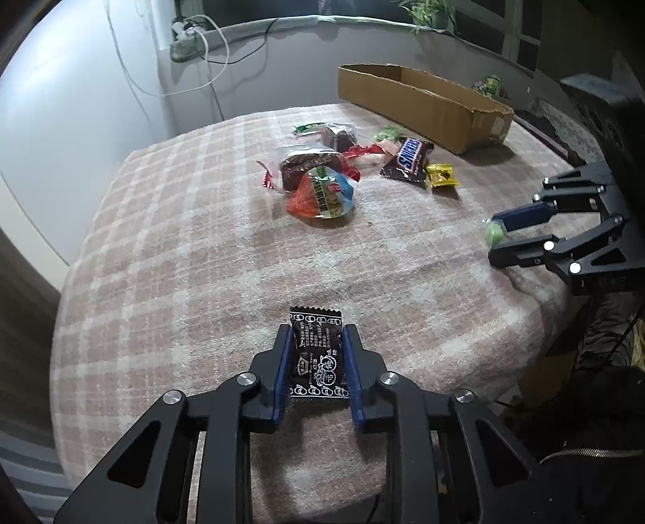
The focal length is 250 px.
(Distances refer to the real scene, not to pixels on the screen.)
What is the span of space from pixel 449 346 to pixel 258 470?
113mm

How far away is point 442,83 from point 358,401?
0.490 metres

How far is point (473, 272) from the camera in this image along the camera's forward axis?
141 mm

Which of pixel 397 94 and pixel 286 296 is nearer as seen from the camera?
pixel 286 296

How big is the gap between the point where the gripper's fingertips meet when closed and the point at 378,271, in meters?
0.051

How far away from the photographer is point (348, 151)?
210 mm

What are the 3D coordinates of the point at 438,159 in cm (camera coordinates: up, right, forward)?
(11.9, 13.1, 22.9)

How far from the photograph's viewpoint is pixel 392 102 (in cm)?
26.6

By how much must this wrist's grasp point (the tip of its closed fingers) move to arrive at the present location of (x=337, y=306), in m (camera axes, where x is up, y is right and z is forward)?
(0.014, 0.011, 0.002)

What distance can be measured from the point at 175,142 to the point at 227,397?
1.199 ft

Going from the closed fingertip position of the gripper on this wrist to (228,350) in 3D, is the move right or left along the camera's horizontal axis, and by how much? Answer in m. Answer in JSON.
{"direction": "left", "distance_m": 0.047}

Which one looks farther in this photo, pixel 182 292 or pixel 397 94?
pixel 397 94

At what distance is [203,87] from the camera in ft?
1.699

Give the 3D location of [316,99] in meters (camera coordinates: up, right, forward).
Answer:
(0.527, -0.006, 0.648)

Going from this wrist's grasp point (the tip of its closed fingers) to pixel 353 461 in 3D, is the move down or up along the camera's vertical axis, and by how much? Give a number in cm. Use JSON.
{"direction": "down", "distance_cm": 5.2}

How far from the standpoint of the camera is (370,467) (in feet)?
0.273

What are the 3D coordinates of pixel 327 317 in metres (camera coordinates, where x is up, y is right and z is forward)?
(-0.024, 0.005, 0.120)

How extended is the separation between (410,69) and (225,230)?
1.533ft

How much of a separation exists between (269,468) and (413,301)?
115mm

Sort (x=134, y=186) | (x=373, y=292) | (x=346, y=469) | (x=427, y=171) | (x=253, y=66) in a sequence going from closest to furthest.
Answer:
1. (x=346, y=469)
2. (x=373, y=292)
3. (x=427, y=171)
4. (x=134, y=186)
5. (x=253, y=66)

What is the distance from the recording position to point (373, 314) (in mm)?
129

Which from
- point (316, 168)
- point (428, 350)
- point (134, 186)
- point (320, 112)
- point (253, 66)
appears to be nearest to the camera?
point (428, 350)

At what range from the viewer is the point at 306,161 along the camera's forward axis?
0.567 feet

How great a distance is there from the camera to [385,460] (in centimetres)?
8.5

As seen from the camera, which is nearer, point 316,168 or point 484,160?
point 316,168

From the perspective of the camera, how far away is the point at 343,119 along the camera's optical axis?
0.961ft

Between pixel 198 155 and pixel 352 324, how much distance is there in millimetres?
267
